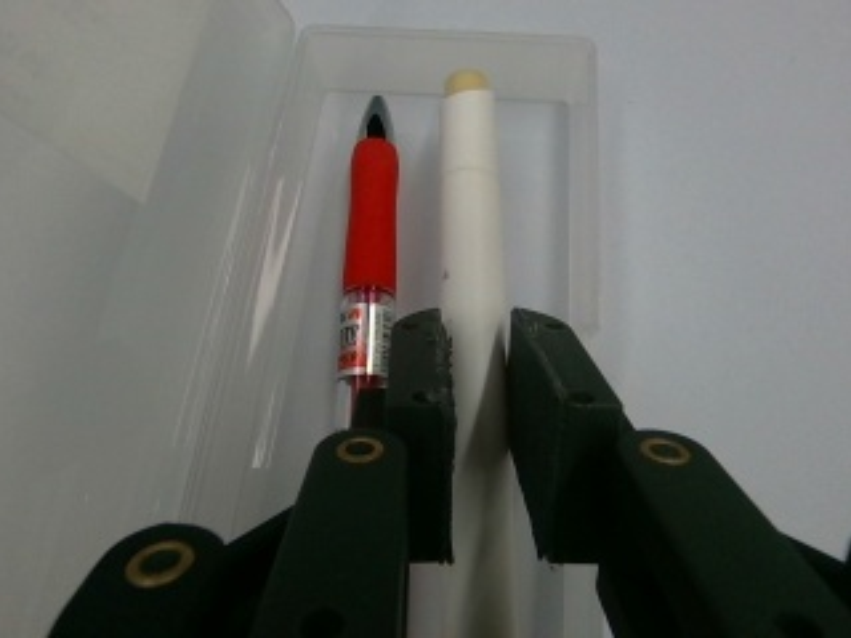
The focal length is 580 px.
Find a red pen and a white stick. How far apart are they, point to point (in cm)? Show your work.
Red pen: at (373, 235), depth ≈ 12.7 cm
White stick: at (477, 604), depth ≈ 8.2 cm
Offset in the image plane ≈ 6.2 cm
Depth offset = 12.7 - 8.2 = 4.5 cm
Straight-line distance = √(offset in the image plane² + depth offset²) = √(6.2² + 4.5²) = 7.7 cm
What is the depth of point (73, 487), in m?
0.120
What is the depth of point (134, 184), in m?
0.104
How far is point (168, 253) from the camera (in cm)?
11.6
